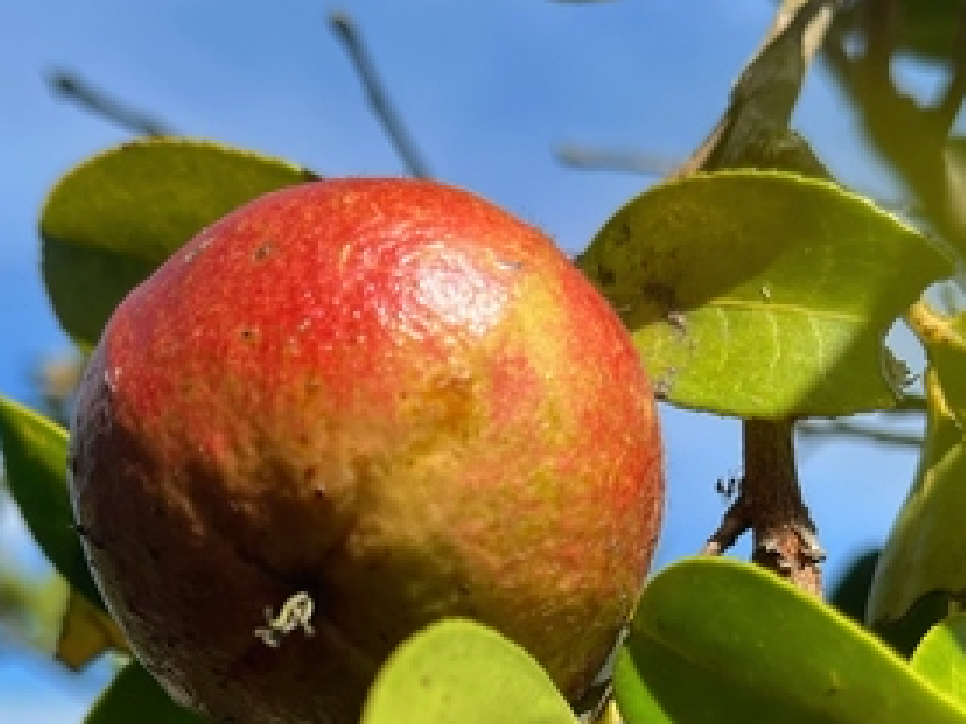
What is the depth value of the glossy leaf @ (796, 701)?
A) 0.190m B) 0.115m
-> A)
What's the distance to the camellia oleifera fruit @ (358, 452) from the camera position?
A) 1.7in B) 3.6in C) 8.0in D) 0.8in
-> C)
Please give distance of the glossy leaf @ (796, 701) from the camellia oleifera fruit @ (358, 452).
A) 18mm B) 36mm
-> B)
